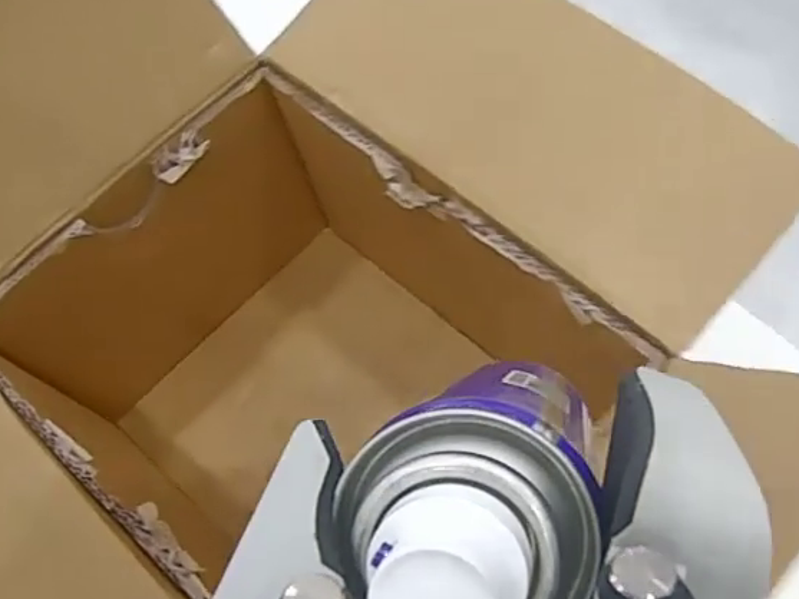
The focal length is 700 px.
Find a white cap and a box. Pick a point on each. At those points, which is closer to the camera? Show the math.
White cap: pixel (452, 555), depth ~ 8.5 cm
Box: pixel (178, 245), depth ~ 42.3 cm
Comparison: 8.5 < 42.3
Answer: white cap
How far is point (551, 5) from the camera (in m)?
0.36
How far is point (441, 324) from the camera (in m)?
0.50
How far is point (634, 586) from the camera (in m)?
0.08
